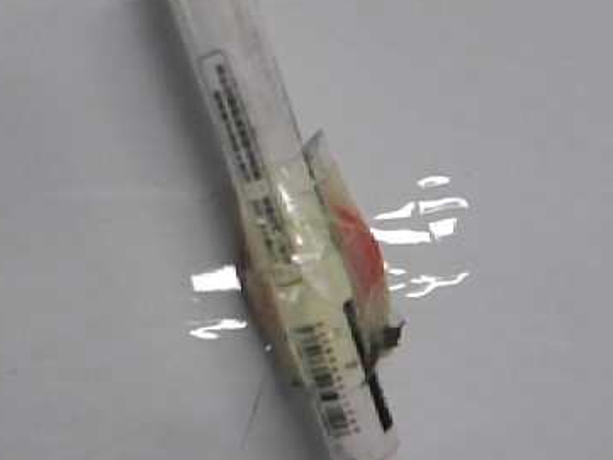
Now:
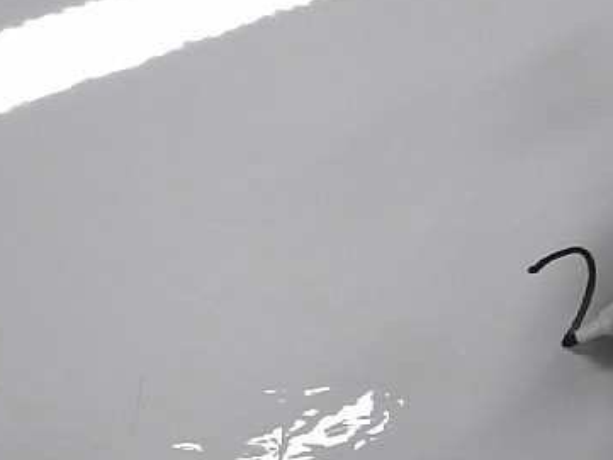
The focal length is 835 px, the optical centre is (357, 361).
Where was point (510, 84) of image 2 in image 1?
out of view
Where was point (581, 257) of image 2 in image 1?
out of view
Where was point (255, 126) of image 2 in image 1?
out of view
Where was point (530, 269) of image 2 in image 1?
out of view
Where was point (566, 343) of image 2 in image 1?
out of view
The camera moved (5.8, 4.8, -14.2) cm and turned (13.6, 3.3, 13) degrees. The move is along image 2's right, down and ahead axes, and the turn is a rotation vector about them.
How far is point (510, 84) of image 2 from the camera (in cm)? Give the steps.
Match in image 1: out of view, so can't triangulate
Estimated depth ~ 37.9 cm
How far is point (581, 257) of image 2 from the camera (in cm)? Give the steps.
Match in image 1: out of view, so can't triangulate
Estimated depth ~ 38.6 cm
